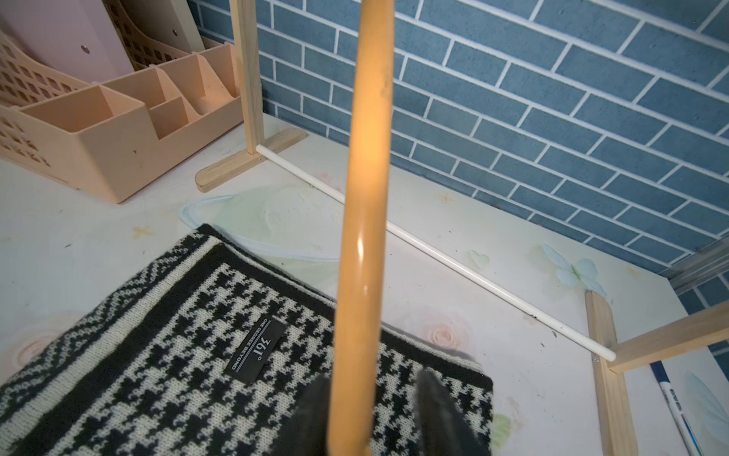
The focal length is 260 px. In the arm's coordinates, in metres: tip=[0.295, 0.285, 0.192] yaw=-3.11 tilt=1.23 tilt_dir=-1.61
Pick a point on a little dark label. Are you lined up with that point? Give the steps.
Little dark label: at (249, 358)
Where the gripper would land if it went straight down: (326, 448)
Offset right in the picture ≈ -0.079 m
Offset up in the picture ≈ 0.055 m
Picture right, in the arm's axes = (cos(yaw), sin(yaw)) = (cos(-3.11), sin(-3.11)) = (-1.000, -0.032)
Picture up, in the arm's axes = (-sin(yaw), cos(yaw)) = (0.032, -1.000)
Move = offset right · picture right + offset up · picture up = -0.079 · (-1.000, -0.032) + 0.055 · (0.032, -1.000) = (0.081, -0.052) m
New position = tip + move = (0.295, 0.285) + (0.081, -0.052) = (0.376, 0.233) m
Length of the move = √(0.081² + (-0.052)²) = 0.096 m
Lined up (within 0.02 m)? 0.096 ≥ 0.02, so no
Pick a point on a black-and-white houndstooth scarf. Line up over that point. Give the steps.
Black-and-white houndstooth scarf: at (127, 387)
Where the gripper would land if it went straight down: (326, 448)
Offset right in the picture ≈ -0.163 m
Offset up in the picture ≈ 0.028 m
Picture right, in the arm's axes = (cos(yaw), sin(yaw)) = (cos(-3.11), sin(-3.11)) = (-1.000, -0.032)
Picture up, in the arm's axes = (-sin(yaw), cos(yaw)) = (0.032, -1.000)
Move = offset right · picture right + offset up · picture up = -0.163 · (-1.000, -0.032) + 0.028 · (0.032, -1.000) = (0.164, -0.023) m
New position = tip + move = (0.295, 0.285) + (0.164, -0.023) = (0.459, 0.262) m
Length of the move = √(0.164² + (-0.023)²) = 0.166 m
Lined up before moving (within 0.02 m)? 0.166 ≥ 0.02, so no
